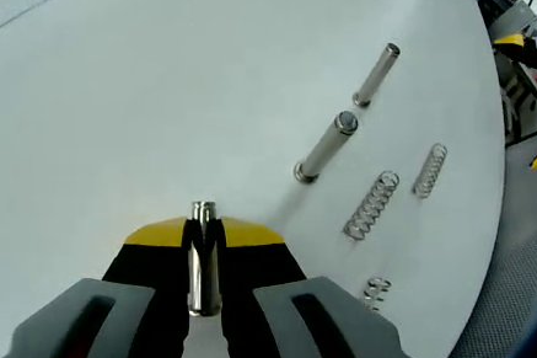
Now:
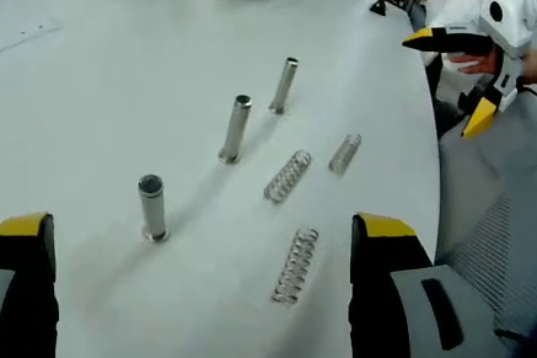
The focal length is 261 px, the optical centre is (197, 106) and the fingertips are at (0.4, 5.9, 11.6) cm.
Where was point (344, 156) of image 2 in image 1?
[430, 177]
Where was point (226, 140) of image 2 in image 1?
[308, 157]
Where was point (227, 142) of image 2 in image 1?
[310, 159]
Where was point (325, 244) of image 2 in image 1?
[395, 295]
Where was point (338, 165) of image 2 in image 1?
[422, 188]
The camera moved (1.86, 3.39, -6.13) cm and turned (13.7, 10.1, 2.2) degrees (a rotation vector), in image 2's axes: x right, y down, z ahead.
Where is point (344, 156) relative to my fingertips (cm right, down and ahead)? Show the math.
Match in image 1: (430, 177)
Lens distortion: too large to triangulate
Depth by eye ≈ 20.3 cm
Right of the camera ≈ 13.2 cm
Down from the camera ≈ 4.5 cm
From the fingertips = (right, down, depth) - fingertips = (13.2, 4.5, 20.3) - (0.4, 5.9, 11.6) = (12.8, -1.4, 8.7) cm
Between the fingers? no
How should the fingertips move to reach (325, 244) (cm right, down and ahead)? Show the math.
Match in image 1: (395, 295)
Lens distortion: too large to triangulate
Depth by eye ≈ 14.8 cm
Right of the camera ≈ 9.0 cm
Down from the camera ≈ 9.7 cm
From the fingertips = (right, down, depth) - fingertips = (9.0, 9.7, 14.8) - (0.4, 5.9, 11.6) = (8.6, 3.8, 3.2) cm
Between the fingers? no
